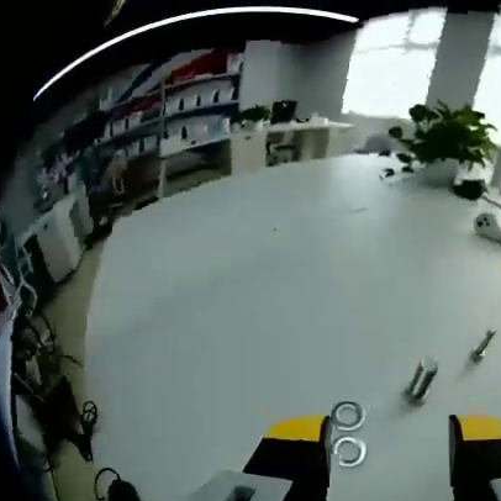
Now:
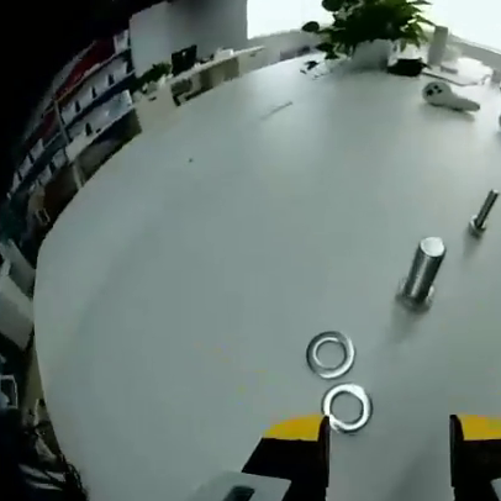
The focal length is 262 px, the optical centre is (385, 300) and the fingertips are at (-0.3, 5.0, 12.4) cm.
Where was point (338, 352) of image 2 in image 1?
[353, 415]
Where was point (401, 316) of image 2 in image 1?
[402, 405]
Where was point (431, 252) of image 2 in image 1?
[428, 368]
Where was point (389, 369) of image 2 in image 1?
[387, 435]
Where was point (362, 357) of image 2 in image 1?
[368, 423]
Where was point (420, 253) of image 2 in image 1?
[420, 367]
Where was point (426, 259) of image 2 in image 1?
[424, 372]
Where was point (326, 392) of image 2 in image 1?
[337, 438]
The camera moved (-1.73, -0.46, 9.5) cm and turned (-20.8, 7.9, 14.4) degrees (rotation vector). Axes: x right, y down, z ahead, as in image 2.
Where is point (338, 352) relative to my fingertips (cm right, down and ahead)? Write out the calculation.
Same point in image 1: (353, 415)
Lens distortion: too large to triangulate
Estimated depth ≈ 19.4 cm
Right of the camera = (x - centre x) × depth / focal length = (338 - 385) × 19.4 / 262 = -3.5 cm
Down from the camera = (y - centre y) × depth / focal length = (352 - 300) × 19.4 / 262 = 3.9 cm
From the fingertips = (right, down, depth) - fingertips = (-3.5, 3.9, 19.4) - (-0.3, 5.0, 12.4) = (-3.2, -1.1, 7.0) cm
Would the fingertips close on that exact spot? no
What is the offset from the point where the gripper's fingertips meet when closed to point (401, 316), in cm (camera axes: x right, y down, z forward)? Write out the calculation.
Same point in image 1: (402, 405)
Lens distortion: too large to triangulate
Estimated depth ≈ 21.2 cm
Right of the camera = (x - centre x) × depth / focal length = (401 - 385) × 21.2 / 262 = 1.3 cm
Down from the camera = (y - centre y) × depth / focal length = (316 - 300) × 21.2 / 262 = 1.3 cm
From the fingertips = (right, down, depth) - fingertips = (1.3, 1.3, 21.2) - (-0.3, 5.0, 12.4) = (1.6, -3.7, 8.8) cm
Would the fingertips close on that exact spot? no
